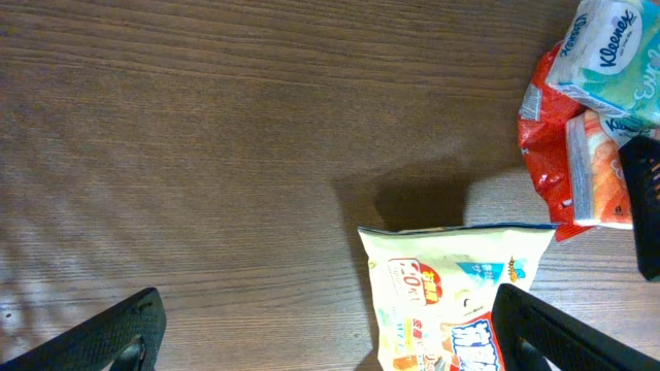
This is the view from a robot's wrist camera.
Estimate depth: the spot at x=482, y=182.
[A] 27 cm
[B] 14 cm
A

I'd like the distance from the camera to the spot at x=633, y=265.
[A] 66 cm
[B] 16 cm
[C] 136 cm
[D] 32 cm
D

If you stretched a string from the spot at x=439, y=204 straight to the spot at x=440, y=90, how long would it be?
[A] 27 cm
[B] 13 cm
[C] 9 cm
[D] 19 cm
C

